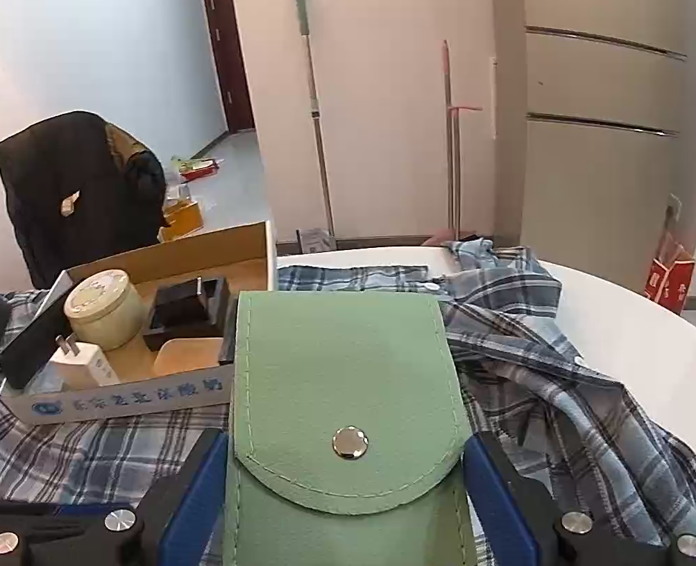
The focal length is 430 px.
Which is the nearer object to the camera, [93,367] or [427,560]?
[427,560]

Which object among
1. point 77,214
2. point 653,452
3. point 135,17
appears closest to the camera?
point 653,452

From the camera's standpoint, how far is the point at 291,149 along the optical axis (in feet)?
5.480

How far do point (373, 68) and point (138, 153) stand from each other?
2.969 ft

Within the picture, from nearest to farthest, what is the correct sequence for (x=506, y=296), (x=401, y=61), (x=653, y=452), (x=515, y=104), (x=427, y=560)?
(x=427, y=560) < (x=653, y=452) < (x=506, y=296) < (x=515, y=104) < (x=401, y=61)

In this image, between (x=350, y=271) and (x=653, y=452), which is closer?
(x=653, y=452)

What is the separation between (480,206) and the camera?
5.577ft

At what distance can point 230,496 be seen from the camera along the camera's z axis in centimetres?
10.2

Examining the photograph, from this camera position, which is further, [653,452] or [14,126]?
[14,126]

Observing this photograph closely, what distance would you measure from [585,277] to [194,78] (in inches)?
159.07

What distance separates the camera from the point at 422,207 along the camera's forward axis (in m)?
1.743

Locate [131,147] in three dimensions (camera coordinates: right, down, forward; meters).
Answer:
(-0.768, -0.502, 1.339)

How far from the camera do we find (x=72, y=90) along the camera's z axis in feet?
6.504

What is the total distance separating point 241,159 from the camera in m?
3.430

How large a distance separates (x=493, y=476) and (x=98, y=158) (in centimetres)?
157.8

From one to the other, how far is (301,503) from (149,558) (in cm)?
4.9

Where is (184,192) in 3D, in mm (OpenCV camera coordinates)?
(-938, -542, 2313)

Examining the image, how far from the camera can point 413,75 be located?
4.762 feet

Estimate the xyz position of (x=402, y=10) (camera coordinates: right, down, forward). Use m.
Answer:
(0.196, -1.000, 1.318)

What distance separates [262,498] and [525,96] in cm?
121.7

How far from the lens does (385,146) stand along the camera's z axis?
1.620 m

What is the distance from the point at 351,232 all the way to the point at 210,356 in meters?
1.580

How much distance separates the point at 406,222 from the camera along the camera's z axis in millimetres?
1789
